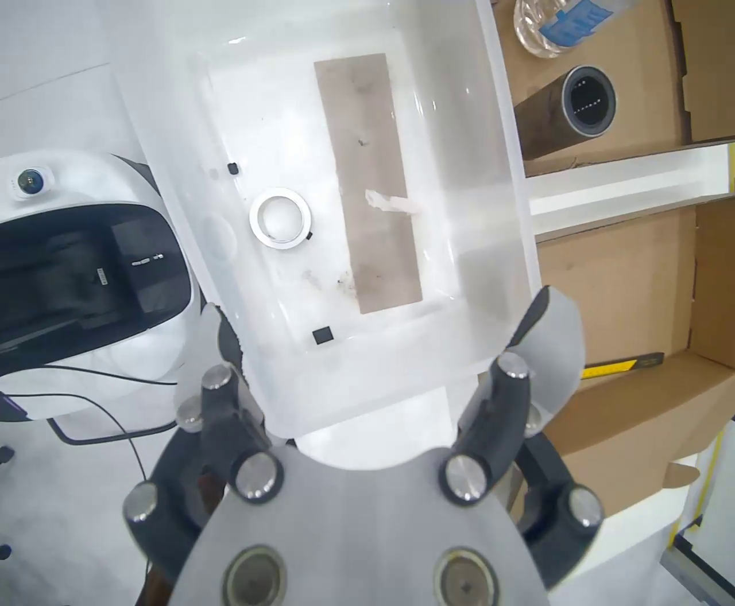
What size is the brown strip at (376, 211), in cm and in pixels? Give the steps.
Real span ≈ 21.2 cm
Edge pixels: (349, 58), (394, 306)
Apparent span = √((394 - 349)² + (306 - 58)²) = 252 px
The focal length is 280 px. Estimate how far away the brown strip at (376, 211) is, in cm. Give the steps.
Distance from the camera = focal length × real span / apparent span = 280 × 21.2 / 252 = 23.6 cm
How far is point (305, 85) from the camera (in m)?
0.212
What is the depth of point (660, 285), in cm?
30.9
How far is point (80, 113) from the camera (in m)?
0.744
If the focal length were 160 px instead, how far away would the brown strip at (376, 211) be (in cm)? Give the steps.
Distance from the camera = focal length × real span / apparent span = 160 × 21.2 / 252 = 13.5 cm
